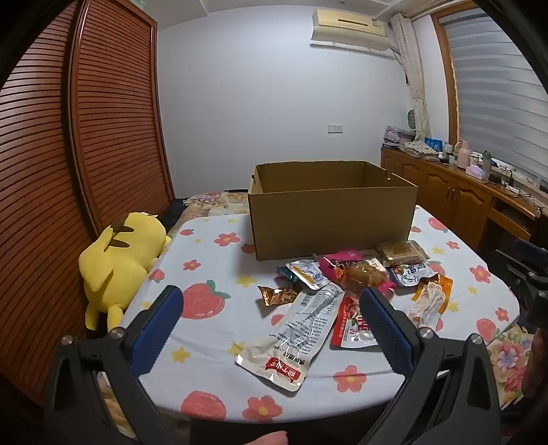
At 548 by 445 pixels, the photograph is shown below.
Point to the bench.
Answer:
[212,346]

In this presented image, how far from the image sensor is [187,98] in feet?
5.836

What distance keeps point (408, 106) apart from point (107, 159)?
9.464 feet

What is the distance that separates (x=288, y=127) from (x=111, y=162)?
1.762 m

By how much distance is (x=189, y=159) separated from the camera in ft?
6.889

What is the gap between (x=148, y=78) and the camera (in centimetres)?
85.8

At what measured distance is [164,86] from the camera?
1673 millimetres

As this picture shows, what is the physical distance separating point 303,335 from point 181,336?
6.05 inches

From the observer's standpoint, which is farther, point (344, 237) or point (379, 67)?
point (379, 67)

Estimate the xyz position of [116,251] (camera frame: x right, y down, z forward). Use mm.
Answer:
(-507, 79, 546)

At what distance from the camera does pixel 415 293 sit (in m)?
0.253

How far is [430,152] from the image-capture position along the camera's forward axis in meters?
1.459

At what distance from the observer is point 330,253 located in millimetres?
366

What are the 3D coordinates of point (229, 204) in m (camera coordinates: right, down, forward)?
(-0.277, -0.147, 1.352)

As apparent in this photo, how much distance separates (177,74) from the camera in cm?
162.8

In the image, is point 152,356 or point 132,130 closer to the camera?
point 152,356

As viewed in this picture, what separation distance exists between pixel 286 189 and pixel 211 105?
6.111ft

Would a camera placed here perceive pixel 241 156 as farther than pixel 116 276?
Yes
